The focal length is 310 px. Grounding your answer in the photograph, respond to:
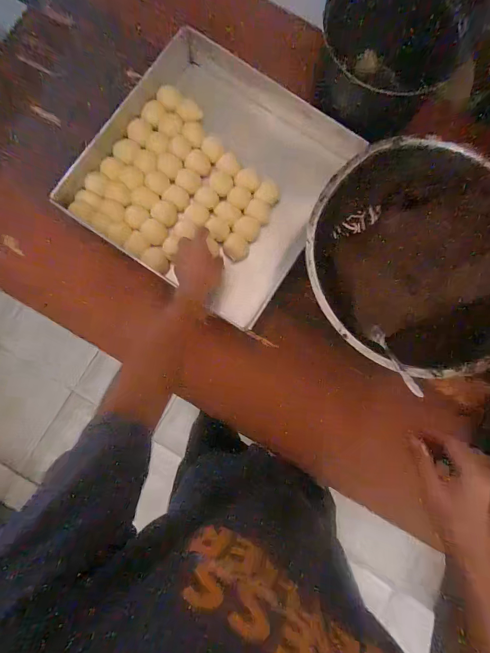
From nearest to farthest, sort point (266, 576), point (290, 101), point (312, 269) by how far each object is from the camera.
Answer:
point (266, 576)
point (312, 269)
point (290, 101)

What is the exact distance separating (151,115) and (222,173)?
172 mm

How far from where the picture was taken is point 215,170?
1.972 ft

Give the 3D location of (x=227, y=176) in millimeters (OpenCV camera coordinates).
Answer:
(-33, -288, 602)

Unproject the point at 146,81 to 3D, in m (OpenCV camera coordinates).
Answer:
(-0.184, -0.460, 0.589)

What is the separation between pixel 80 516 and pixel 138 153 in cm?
58.6

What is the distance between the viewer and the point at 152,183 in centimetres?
58.5

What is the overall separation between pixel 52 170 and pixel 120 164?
0.16m

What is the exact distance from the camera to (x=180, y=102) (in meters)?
0.60

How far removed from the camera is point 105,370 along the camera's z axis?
0.43 m

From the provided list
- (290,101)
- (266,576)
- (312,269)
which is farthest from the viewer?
(290,101)

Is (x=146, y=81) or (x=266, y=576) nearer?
(x=266, y=576)

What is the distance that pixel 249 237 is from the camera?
598 millimetres

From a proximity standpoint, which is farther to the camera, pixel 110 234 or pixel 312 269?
pixel 110 234

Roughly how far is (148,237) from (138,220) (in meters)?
0.03

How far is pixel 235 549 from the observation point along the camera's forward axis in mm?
248

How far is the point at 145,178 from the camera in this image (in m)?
0.58

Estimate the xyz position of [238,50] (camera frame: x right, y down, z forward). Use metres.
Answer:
(-0.012, -0.539, 0.612)

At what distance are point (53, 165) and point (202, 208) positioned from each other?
31.2cm

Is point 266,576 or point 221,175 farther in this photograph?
point 221,175

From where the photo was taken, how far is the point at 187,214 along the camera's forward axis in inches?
23.06

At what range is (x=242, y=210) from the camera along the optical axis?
0.60m

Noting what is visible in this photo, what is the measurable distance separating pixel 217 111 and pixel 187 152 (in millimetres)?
113
